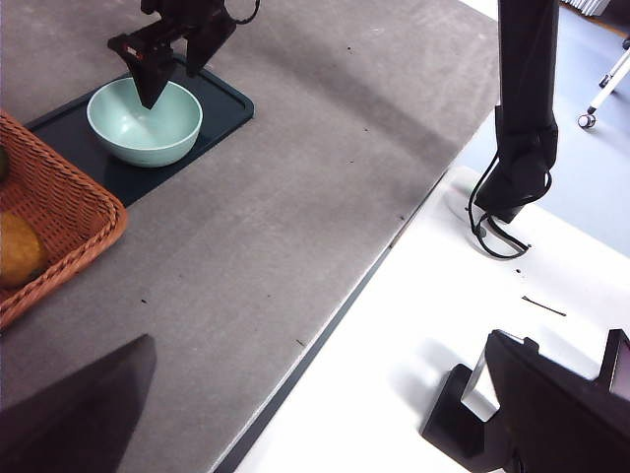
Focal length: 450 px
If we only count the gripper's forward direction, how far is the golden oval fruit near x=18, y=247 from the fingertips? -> approximately 25.3 centimetres
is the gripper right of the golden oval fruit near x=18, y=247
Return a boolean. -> true
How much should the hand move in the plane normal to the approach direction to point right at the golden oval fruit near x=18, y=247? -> left: 26.2 centimetres; down: 7.2 centimetres
